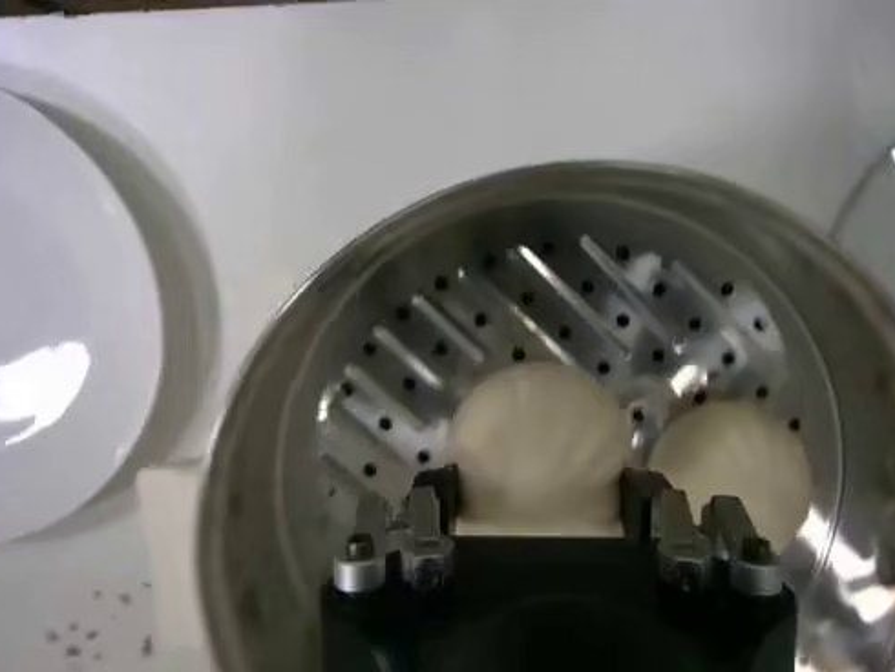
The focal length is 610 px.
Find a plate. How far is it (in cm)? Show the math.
Location: (10, 349)
Edges: (40, 114), (40, 528)
Apparent size = 528 − 114 = 414 px
Physical size ≈ 28.0 cm
Distance from the camera = focal length × physical size / apparent size = 610 × 28.0 / 414 = 41.3 cm
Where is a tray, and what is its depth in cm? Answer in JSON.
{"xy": [548, 302], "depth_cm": 28.6}
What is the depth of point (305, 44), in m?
0.407
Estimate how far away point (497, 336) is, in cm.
28.6
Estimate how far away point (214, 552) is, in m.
0.232
